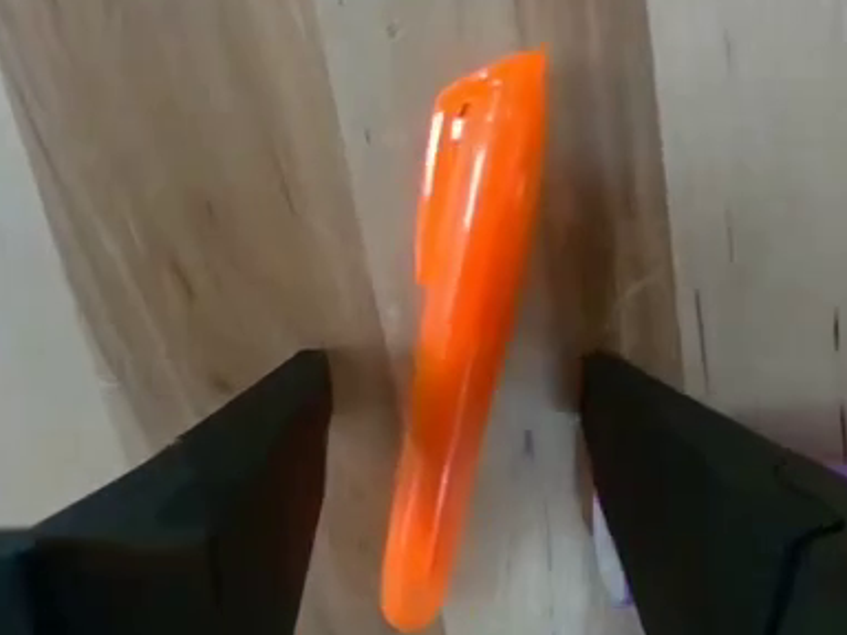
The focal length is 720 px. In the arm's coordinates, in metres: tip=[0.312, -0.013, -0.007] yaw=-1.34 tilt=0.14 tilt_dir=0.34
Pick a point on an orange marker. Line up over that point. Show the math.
Orange marker: at (462, 342)
Going straight down, the gripper lands at: (470, 395)
Gap right in the picture ≈ -0.003 m
Gap up in the picture ≈ 0.014 m
Picture right, in the arm's axes = (cos(yaw), sin(yaw)) = (cos(-1.34), sin(-1.34)) = (0.229, -0.973)
Picture up, in the arm's axes = (-sin(yaw), cos(yaw)) = (0.973, 0.229)
Move = gap right * picture right + gap up * picture up = -0.003 * (0.229, -0.973) + 0.014 * (0.973, 0.229) = (0.013, 0.006) m
New position = tip + move = (0.312, -0.013) + (0.013, 0.006) = (0.325, -0.007) m
Length of the move = sqrt(0.013^2 + 0.006^2) = 0.014 m
Lined up before the move (within 0.02 m)? 0.014 < 0.02, so yes
